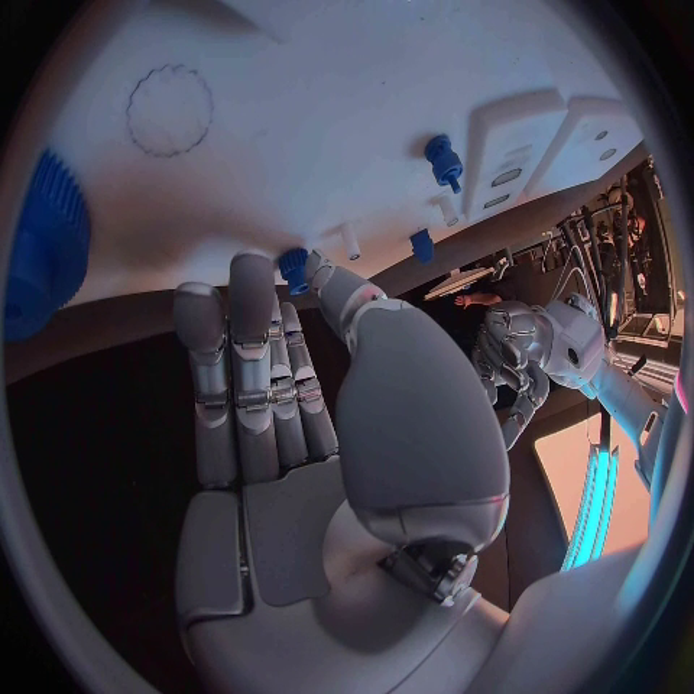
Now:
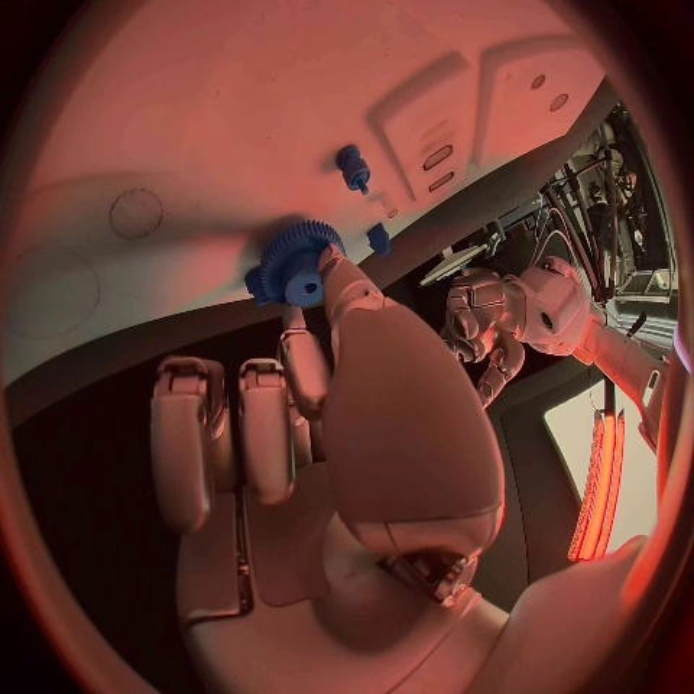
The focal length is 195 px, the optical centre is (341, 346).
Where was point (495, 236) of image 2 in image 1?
[503, 261]
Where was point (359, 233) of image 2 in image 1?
[403, 236]
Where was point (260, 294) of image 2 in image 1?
[297, 281]
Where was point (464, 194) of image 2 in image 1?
[500, 217]
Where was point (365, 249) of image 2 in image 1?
[401, 254]
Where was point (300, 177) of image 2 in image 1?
[386, 150]
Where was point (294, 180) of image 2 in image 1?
[380, 151]
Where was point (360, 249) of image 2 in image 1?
[396, 253]
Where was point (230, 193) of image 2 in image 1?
[307, 134]
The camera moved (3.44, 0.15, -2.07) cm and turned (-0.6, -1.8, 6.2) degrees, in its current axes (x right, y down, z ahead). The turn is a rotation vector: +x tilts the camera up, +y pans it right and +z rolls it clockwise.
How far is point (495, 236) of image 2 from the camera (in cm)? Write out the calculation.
In image 1: (503, 261)
Lens distortion: too large to triangulate
Depth by eye ≈ 93.5 cm
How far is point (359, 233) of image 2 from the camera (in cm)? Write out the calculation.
In image 1: (403, 236)
Lens distortion: too large to triangulate
Depth by eye ≈ 17.7 cm
